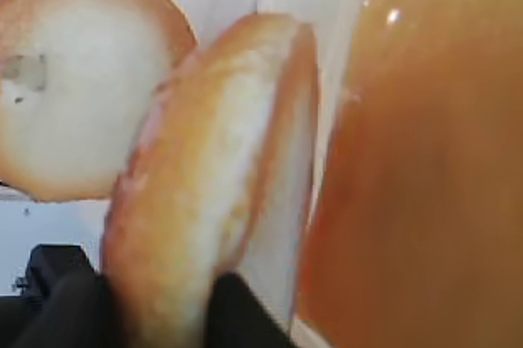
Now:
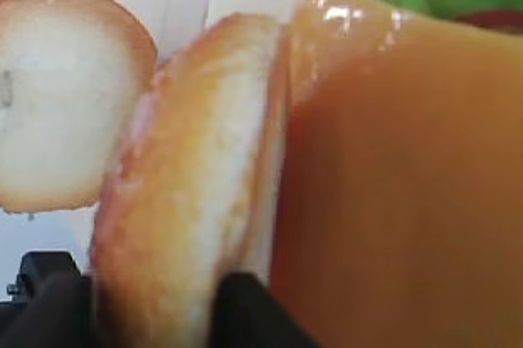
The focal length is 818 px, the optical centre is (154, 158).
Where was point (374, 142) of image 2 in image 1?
[488, 123]
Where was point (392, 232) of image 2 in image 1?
[509, 220]
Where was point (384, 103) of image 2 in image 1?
[502, 82]
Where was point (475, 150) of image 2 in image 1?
out of view
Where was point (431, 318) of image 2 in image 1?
out of view
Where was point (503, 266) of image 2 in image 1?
out of view
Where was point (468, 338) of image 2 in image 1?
out of view
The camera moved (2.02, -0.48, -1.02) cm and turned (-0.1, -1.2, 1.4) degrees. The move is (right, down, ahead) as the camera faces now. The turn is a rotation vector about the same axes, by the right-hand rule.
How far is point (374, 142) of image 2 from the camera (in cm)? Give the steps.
Match in image 1: (488, 123)
Lens distortion: small
With the camera's turn undone = (488, 123) rotated by (0.1, 1.2, -1.4) degrees = (507, 113)
Shift in x = 507 - 374 = 133 px
Pixels from centre = 507 - 154 = 353 px
Depth = (focal length * move right - pixels from centre * move ahead) / shift = (818 * 2.02 - 353 * (-1.02)) / 133 = (1652.36 - (-360.06)) / 133 = 2012.42 / 133 = 15.1 cm
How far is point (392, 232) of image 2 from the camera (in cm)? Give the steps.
Match in image 1: (509, 220)
Lens distortion: small
With the camera's turn undone = (509, 220) rotated by (0.1, 1.2, -1.4) degrees = (531, 210)
Shift in x = 531 - 392 = 139 px
Pixels from centre = 531 - 154 = 377 px
Depth = (focal length * move right - pixels from centre * move ahead) / shift = (818 * 2.02 - 377 * (-1.02)) / 139 = (1652.36 - (-384.54)) / 139 = 2036.9 / 139 = 14.7 cm
